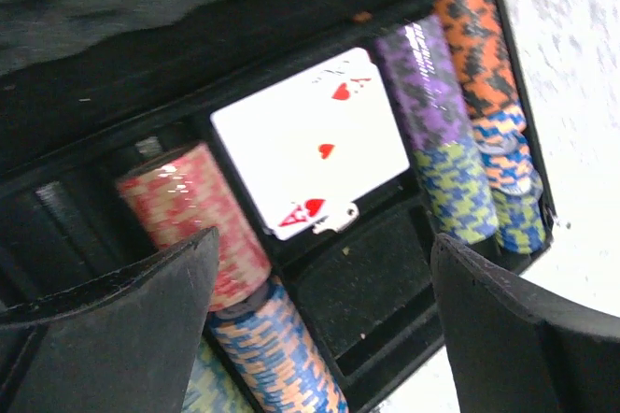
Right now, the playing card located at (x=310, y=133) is 3 inches from the gripper tips.
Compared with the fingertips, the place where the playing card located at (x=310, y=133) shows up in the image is higher.
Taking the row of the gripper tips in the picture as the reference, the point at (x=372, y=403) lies below it.
